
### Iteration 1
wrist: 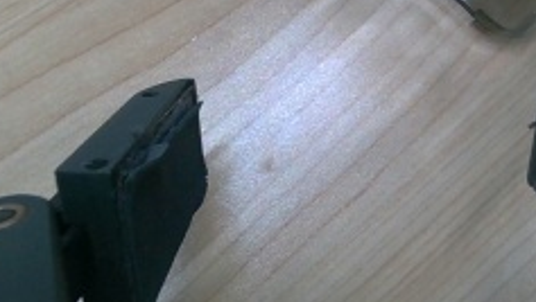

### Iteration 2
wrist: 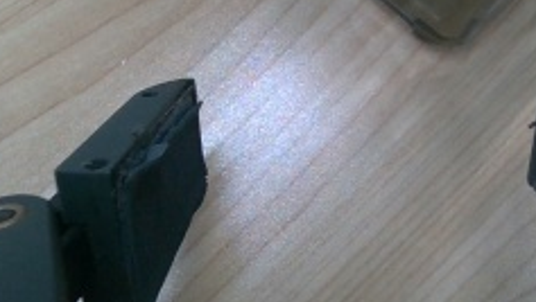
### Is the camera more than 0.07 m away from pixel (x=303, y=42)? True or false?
true

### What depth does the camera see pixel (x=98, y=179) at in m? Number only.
0.073

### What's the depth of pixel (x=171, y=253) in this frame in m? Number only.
0.092

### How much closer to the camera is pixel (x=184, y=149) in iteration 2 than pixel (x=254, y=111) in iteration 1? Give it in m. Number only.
0.029

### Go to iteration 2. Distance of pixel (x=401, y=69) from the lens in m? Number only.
0.127

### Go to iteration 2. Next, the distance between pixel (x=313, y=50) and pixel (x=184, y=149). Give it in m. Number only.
0.051

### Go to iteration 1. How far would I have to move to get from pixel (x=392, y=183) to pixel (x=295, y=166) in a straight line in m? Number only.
0.024

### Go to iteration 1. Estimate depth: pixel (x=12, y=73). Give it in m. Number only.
0.128

